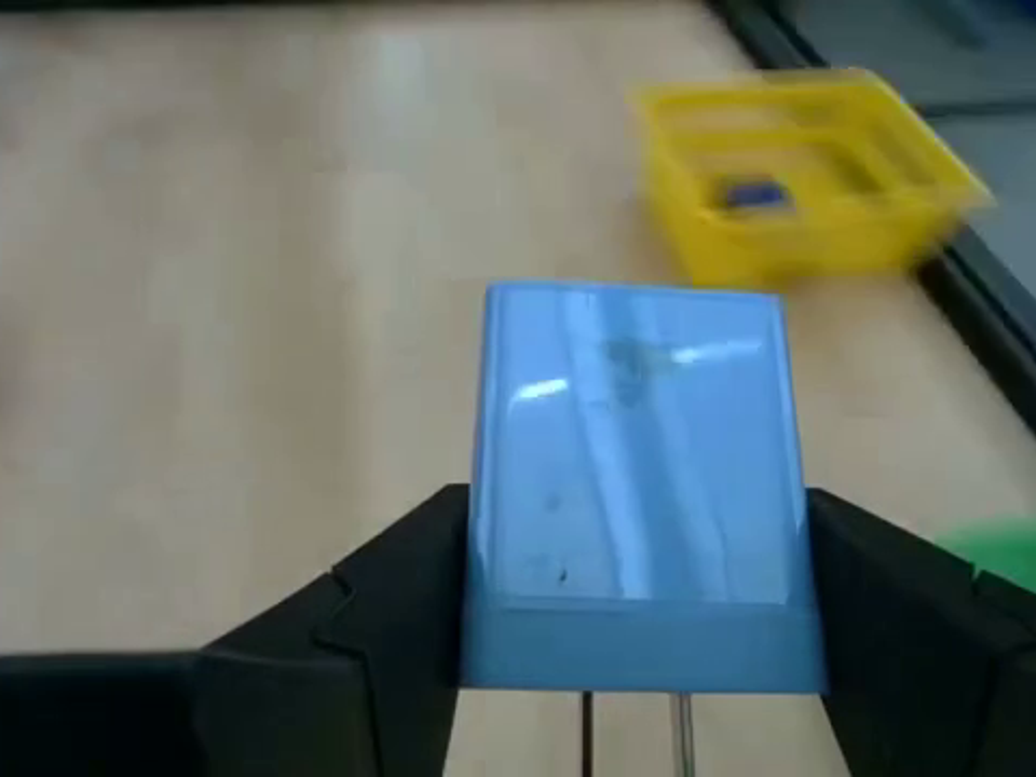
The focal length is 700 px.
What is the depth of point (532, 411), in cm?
9.1
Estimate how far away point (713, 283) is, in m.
0.347
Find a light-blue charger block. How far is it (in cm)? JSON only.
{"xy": [637, 592], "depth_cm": 8.1}
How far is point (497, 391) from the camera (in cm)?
9.2
